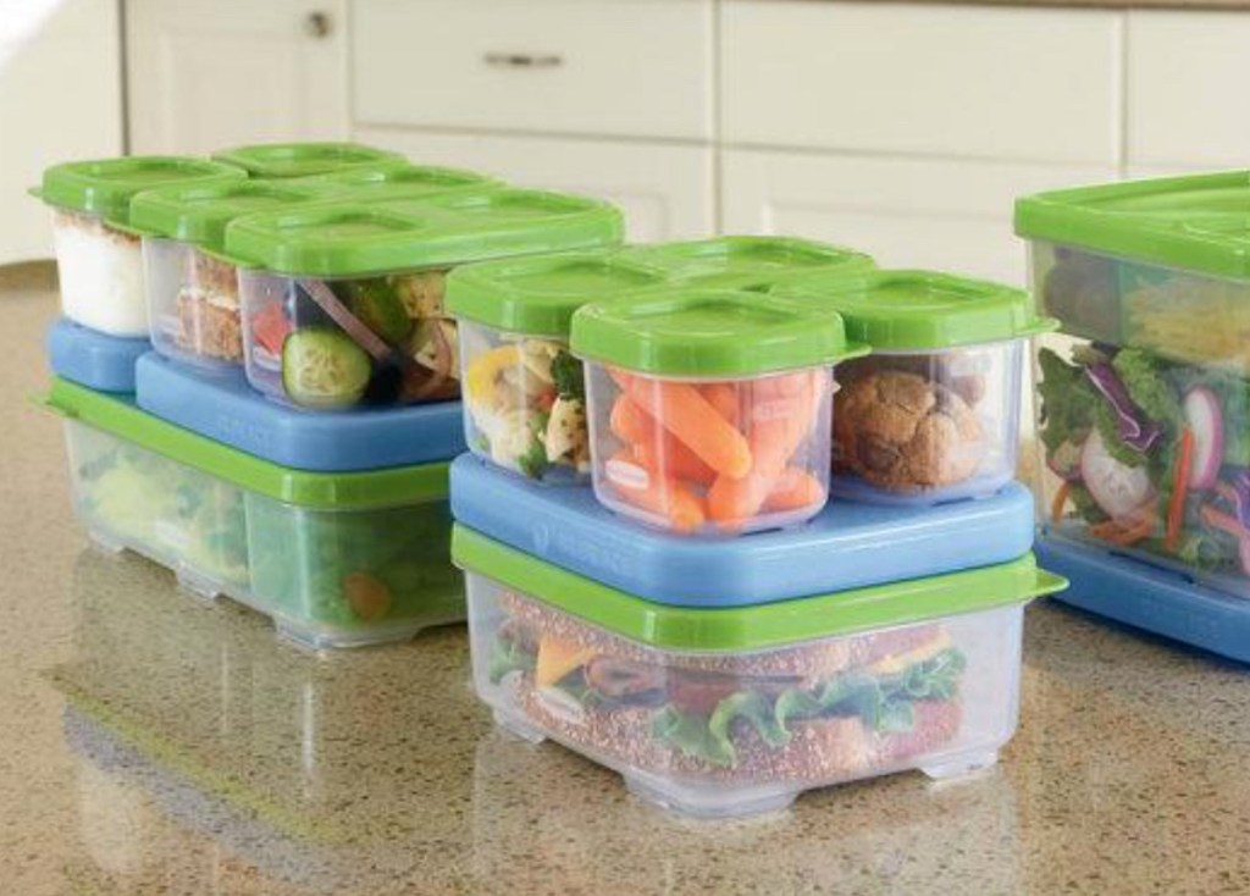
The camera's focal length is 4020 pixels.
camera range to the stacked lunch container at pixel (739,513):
1.315 metres
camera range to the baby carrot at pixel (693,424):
1.304 metres
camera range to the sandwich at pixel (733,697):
1.316 metres
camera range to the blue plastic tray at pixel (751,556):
1.306 metres
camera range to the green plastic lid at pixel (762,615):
1.308 metres
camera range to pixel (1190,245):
1.463 metres
